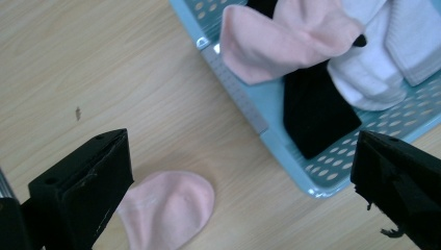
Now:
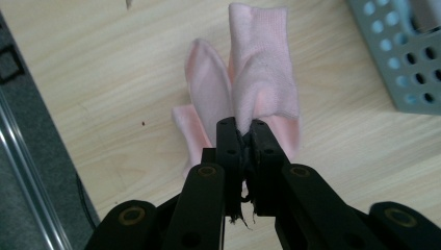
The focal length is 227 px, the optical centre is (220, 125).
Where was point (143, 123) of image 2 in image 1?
hidden
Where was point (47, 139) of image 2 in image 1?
hidden
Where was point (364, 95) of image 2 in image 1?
[263, 160]
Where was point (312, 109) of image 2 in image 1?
[226, 177]
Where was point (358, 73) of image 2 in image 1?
[255, 144]
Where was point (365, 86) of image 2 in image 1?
[263, 153]
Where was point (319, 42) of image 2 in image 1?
[222, 125]
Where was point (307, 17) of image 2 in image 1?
[210, 108]
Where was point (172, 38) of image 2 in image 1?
hidden
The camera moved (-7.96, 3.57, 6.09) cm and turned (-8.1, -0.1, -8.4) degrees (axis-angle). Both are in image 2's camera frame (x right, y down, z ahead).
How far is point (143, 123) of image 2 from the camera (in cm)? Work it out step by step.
In image 1: hidden, so can't triangulate
Depth by eye ≈ 20.4 cm
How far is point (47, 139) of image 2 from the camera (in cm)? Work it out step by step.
In image 1: hidden, so can't triangulate
Depth by eye ≈ 89.6 cm
